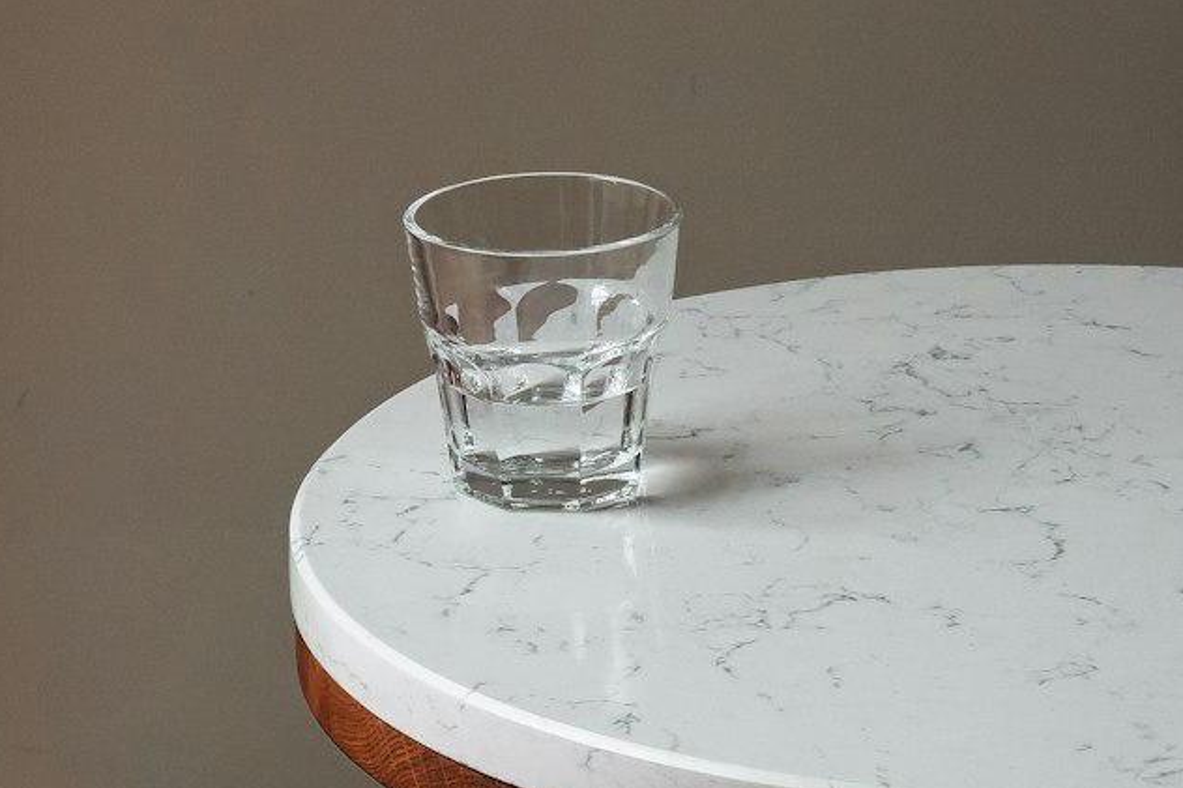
Question: Please estimate how far the glass rim at (538, 248) lies from the glass base at (547, 483). Use inches. Number only.
Answer: 6.0

Question: How far off is the glass rim at (538, 248) from whoever took this picture in inches? Number only.
Answer: 45.7

Question: Estimate depth: the glass base at (547, 483). Use inches. Number only.
Answer: 40.5

Question: From the camera, how far is the clear glass at (543, 330) in inches? Number only.
Answer: 41.1

Question: depth from camera for the spot at (708, 53)
Use inches. Number only.
Answer: 55.4

Question: Determine whether the spot at (1090, 697) is positioned farther from the camera than the spot at (161, 17). (Y/N)
Answer: N

Question: In this picture, how far from the camera is the spot at (599, 313) in inches? Number only.
Answer: 41.1

